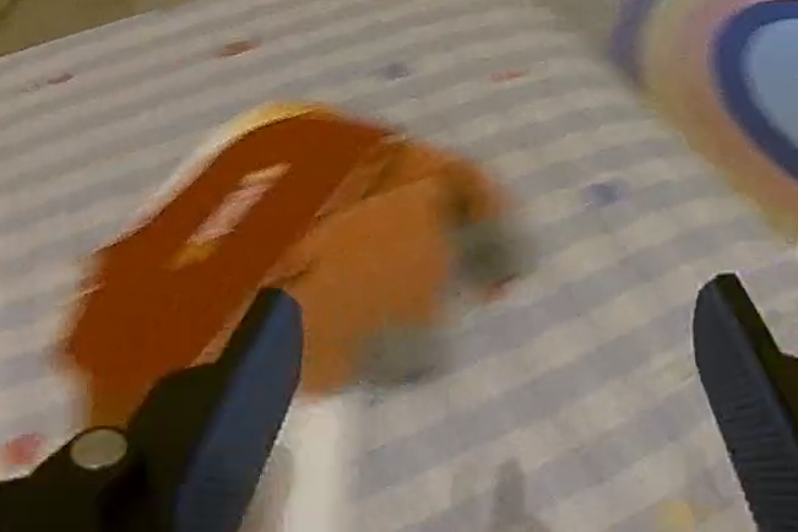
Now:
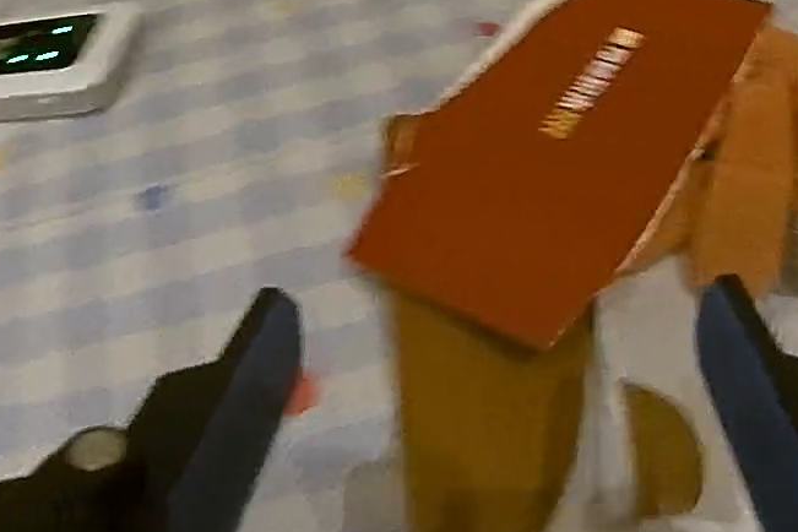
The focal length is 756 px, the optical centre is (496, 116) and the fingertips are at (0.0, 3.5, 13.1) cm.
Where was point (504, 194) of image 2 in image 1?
[147, 308]
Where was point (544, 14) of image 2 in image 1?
[218, 154]
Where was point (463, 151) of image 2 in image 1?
[135, 274]
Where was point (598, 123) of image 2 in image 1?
[223, 250]
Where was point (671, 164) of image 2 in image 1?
[259, 284]
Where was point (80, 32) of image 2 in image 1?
out of view
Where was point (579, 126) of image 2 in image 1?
[212, 253]
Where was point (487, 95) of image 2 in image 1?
[159, 226]
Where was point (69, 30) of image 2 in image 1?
out of view
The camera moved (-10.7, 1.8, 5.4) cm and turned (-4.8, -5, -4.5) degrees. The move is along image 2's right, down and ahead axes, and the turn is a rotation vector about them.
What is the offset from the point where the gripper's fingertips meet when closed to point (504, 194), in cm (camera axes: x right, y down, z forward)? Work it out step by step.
Same point in image 1: (147, 308)
Lens distortion: too large to triangulate
Depth by eye ≈ 19.6 cm
Right of the camera = (x - centre x) × depth / focal length = (504 - 496) × 19.6 / 756 = 0.2 cm
Down from the camera = (y - centre y) × depth / focal length = (194 - 116) × 19.6 / 756 = 2.0 cm
Offset = (right, down, depth) - fingertips = (0.2, 2.0, 19.6) - (0.0, 3.5, 13.1) = (0.2, -1.5, 6.5) cm
Between the fingers? no
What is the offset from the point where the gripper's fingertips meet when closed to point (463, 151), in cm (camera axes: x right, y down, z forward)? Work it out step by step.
Same point in image 1: (135, 274)
Lens distortion: too large to triangulate
Depth by eye ≈ 21.0 cm
Right of the camera = (x - centre x) × depth / focal length = (463 - 496) × 21.0 / 756 = -0.9 cm
Down from the camera = (y - centre y) × depth / focal length = (151 - 116) × 21.0 / 756 = 1.0 cm
Offset = (right, down, depth) - fingertips = (-0.9, 1.0, 21.0) - (0.0, 3.5, 13.1) = (-0.9, -2.5, 7.9) cm
Between the fingers? no
